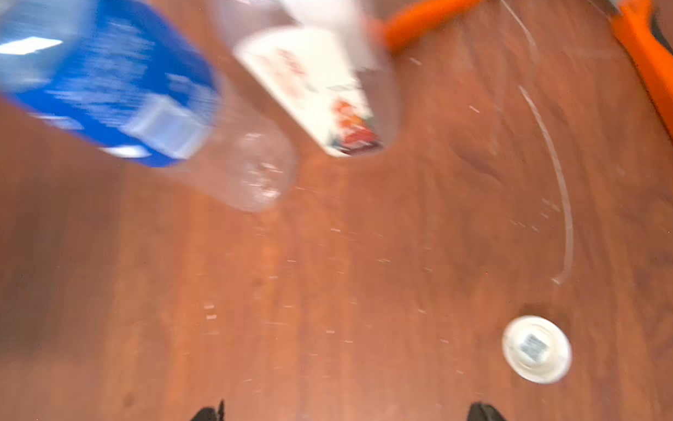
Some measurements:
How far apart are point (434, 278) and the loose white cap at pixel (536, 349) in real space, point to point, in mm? approx. 65 mm
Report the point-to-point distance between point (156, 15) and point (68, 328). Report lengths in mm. approx. 272 mm
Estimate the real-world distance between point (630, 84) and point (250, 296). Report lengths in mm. approx. 270 mm
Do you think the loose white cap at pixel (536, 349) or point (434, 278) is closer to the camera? the loose white cap at pixel (536, 349)
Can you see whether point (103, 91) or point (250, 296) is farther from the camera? point (250, 296)
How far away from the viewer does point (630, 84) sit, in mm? approx. 211 mm
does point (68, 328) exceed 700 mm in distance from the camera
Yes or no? no
